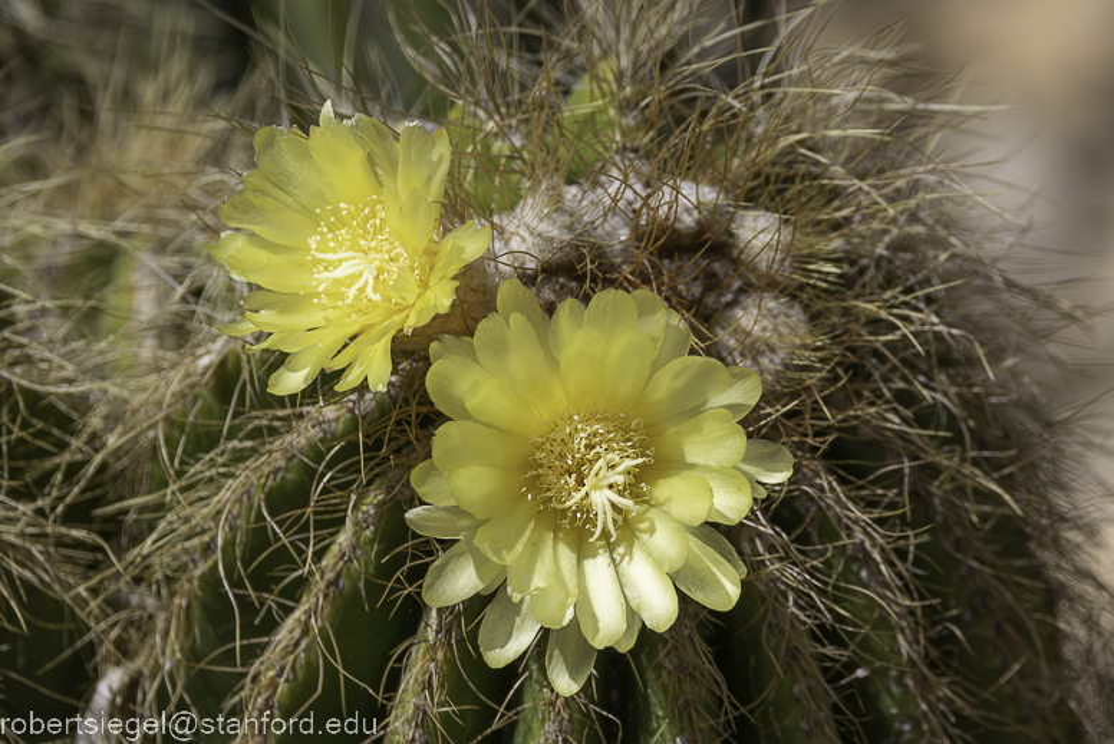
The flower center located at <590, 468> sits 17 cm from the camera.
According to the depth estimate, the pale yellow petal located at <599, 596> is 17 cm from the camera.
